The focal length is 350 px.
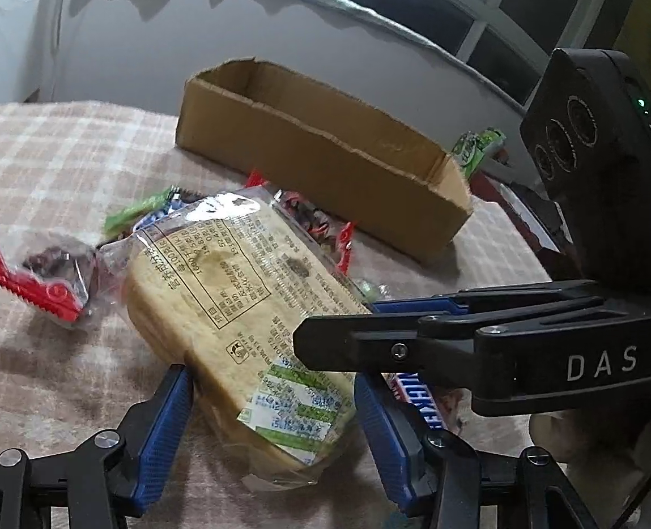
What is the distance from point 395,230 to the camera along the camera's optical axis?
0.283 m

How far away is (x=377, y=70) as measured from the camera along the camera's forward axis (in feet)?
2.444

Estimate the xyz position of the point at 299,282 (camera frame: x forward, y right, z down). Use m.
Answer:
(0.139, -0.010, 0.007)

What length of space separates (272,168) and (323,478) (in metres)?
0.222

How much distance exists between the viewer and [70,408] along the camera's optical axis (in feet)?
0.346

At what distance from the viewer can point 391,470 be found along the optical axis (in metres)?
0.073

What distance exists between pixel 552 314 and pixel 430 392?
0.125 metres

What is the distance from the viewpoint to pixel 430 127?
906 mm

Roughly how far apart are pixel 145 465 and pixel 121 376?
0.082m

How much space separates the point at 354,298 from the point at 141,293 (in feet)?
0.294

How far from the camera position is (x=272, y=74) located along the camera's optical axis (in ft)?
1.207

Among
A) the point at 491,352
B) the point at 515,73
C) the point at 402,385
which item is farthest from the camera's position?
the point at 515,73

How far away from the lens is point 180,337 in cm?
10.3

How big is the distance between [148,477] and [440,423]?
142 mm

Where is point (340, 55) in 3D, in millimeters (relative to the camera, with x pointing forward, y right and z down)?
(695, 50, -476)

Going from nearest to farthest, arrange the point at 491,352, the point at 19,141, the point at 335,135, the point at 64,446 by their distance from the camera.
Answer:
1. the point at 491,352
2. the point at 64,446
3. the point at 19,141
4. the point at 335,135

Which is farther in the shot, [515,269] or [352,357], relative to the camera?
[515,269]

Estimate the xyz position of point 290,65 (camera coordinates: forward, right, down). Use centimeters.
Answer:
(68.3, -6.3, -44.1)

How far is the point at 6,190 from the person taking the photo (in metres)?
0.161

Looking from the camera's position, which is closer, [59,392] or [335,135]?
[59,392]

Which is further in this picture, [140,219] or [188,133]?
[188,133]

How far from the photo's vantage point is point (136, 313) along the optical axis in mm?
109

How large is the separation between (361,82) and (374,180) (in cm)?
62.8
